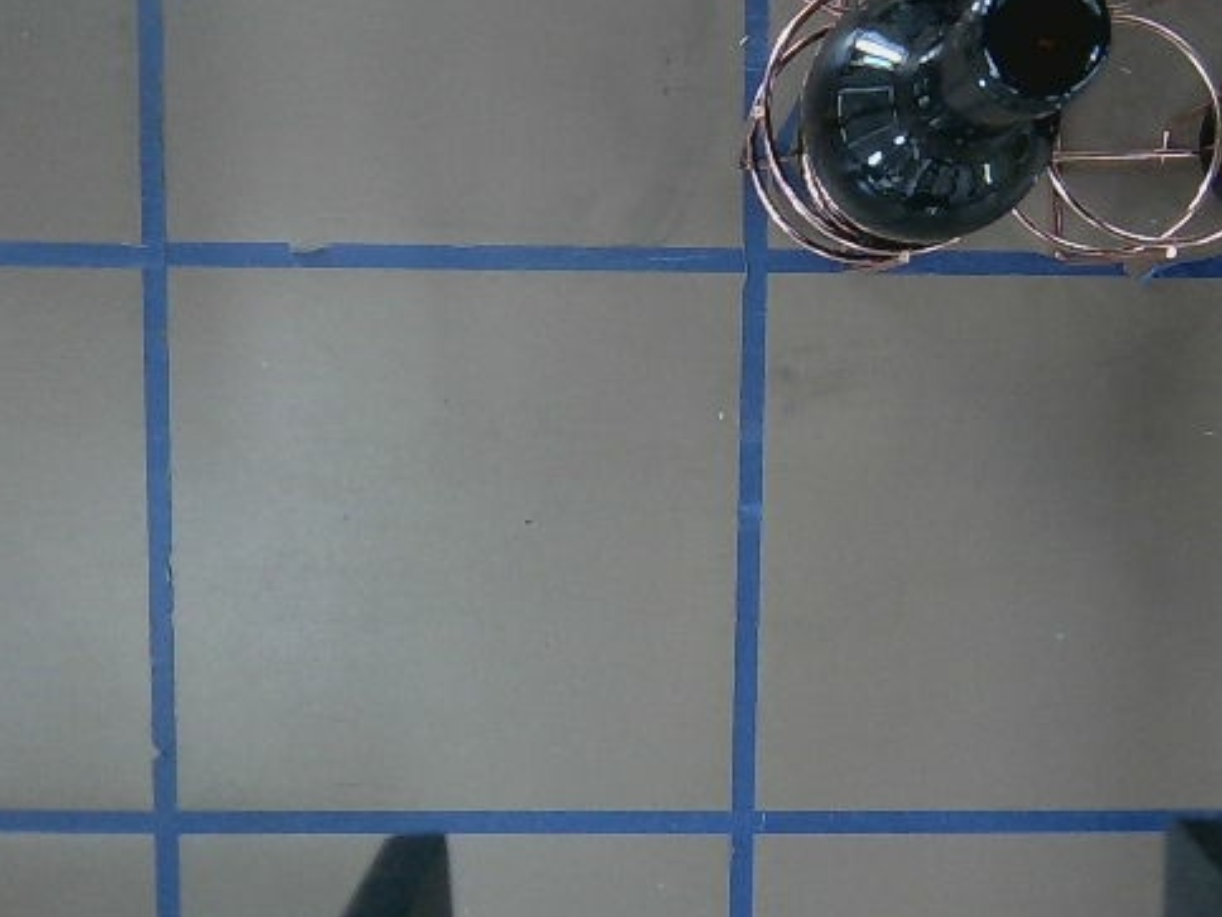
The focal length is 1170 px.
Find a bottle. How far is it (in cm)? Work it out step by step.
Pixel: (922, 54)
Edges: (835, 28), (1052, 148)
Size in pixels = √((1052 − 835)² + (148 − 28)²) = 248 px
Physical size ≈ 6.7 cm
Distance from the camera = focal length × physical size / size in pixels = 1170 × 6.7 / 248 = 31.6 cm
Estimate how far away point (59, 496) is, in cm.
48.0
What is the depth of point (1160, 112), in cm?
48.0
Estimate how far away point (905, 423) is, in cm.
48.7
